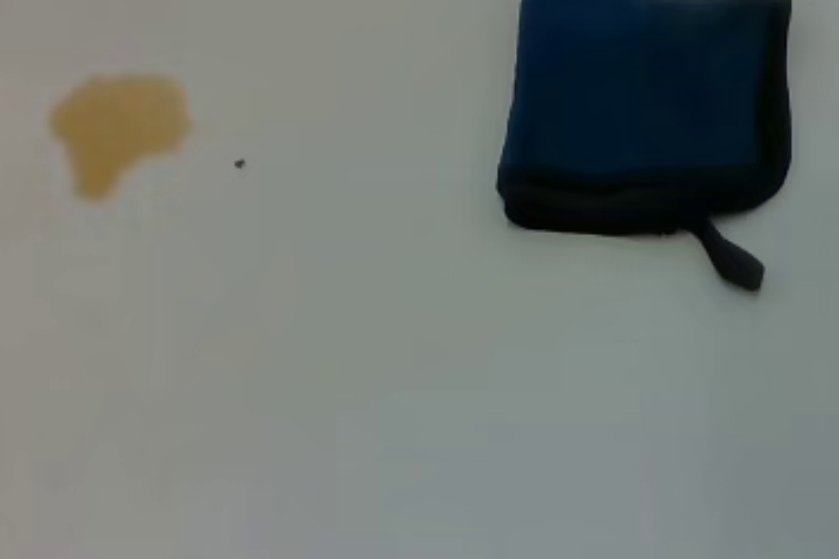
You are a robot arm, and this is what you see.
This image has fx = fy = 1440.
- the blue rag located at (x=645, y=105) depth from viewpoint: 22.3in
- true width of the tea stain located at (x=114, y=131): 2.0in
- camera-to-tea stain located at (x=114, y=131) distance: 22.9in
